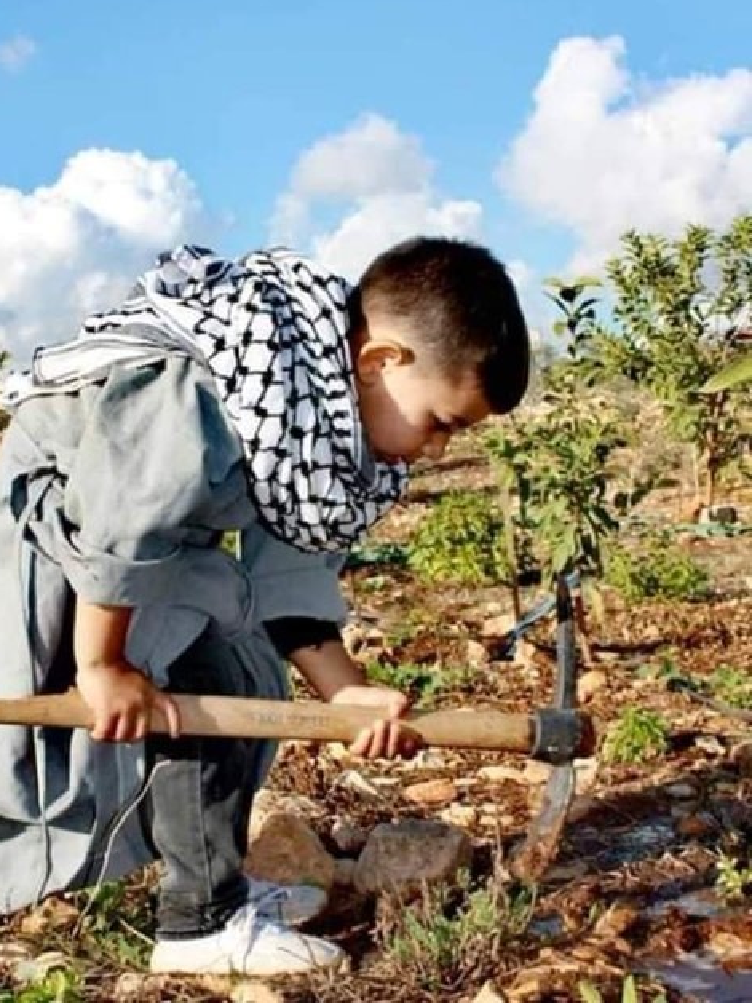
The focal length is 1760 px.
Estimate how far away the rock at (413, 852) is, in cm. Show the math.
Edge pixels: (354, 871), (472, 848)
Physical size: about 20.4 cm
Apparent size = sqrt((472 - 354)^2 + (871 - 848)^2) = 120 px
Distance = focal length * physical size / apparent size = 1760 * 20.4 / 120 = 299.2 cm
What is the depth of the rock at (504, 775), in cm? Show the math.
Edge pixels: (477, 774), (524, 774)
Physical size: about 10.0 cm
Apparent size = 524 - 477 = 47 px
Distance = focal length * physical size / apparent size = 1760 * 10.0 / 47 = 374.5 cm
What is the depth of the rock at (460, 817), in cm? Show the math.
Edge pixels: (440, 812), (477, 818)
Physical size: about 7.4 cm
Apparent size = sqrt((477 - 440)^2 + (818 - 812)^2) = 37 px
Distance = focal length * physical size / apparent size = 1760 * 7.4 / 37 = 352.0 cm
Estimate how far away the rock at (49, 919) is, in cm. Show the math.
Edge pixels: (19, 921), (80, 911)
Physical size: about 10.0 cm
Apparent size = sqrt((80 - 19)^2 + (921 - 911)^2) = 62 px
Distance = focal length * physical size / apparent size = 1760 * 10.0 / 62 = 283.9 cm
